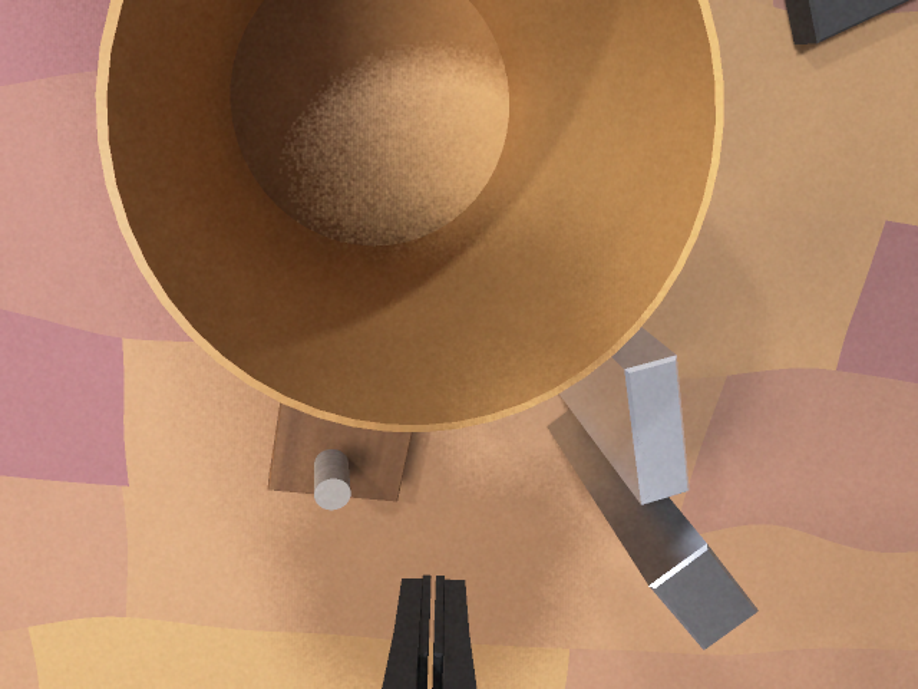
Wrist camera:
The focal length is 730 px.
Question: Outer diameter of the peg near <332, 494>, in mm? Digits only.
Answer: 10

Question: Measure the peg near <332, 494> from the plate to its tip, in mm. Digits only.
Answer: 17

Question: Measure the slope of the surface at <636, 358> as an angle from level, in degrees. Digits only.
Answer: 89

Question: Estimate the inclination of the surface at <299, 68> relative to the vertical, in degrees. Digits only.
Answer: 90

